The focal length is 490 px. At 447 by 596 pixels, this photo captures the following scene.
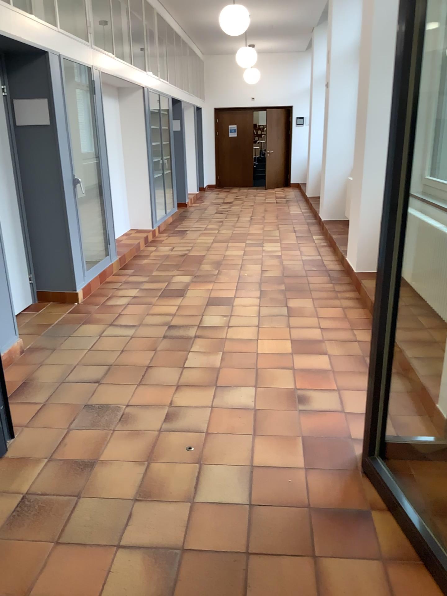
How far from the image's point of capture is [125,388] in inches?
121

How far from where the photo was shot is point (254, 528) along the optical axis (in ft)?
6.42

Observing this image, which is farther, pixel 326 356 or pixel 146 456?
pixel 326 356

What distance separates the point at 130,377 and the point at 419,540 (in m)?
1.97

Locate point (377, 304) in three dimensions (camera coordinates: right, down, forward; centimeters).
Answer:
(64, 6, 206)

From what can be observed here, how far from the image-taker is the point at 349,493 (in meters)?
2.14

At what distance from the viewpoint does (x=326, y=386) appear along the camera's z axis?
3.06 m

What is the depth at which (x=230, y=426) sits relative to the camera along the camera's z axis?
2664mm

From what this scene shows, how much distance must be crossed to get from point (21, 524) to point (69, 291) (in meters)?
2.92

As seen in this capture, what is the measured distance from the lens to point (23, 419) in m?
2.73

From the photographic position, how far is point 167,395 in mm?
2980

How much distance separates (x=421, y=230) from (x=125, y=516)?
3.28 m

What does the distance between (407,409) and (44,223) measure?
134 inches

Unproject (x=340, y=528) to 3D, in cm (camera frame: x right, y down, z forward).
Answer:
(46, 93, 195)

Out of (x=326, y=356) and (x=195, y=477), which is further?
(x=326, y=356)

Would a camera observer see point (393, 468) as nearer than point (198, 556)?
No

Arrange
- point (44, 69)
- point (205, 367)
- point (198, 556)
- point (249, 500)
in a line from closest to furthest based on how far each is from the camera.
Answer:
1. point (198, 556)
2. point (249, 500)
3. point (205, 367)
4. point (44, 69)

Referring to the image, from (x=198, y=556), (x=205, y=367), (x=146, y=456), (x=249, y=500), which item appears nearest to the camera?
(x=198, y=556)

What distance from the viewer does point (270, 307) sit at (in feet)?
14.6

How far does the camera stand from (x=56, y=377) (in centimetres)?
322

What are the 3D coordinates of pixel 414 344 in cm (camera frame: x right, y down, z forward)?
(133, 37, 343)

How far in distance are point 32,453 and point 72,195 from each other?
2684mm

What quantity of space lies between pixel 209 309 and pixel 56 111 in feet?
7.01
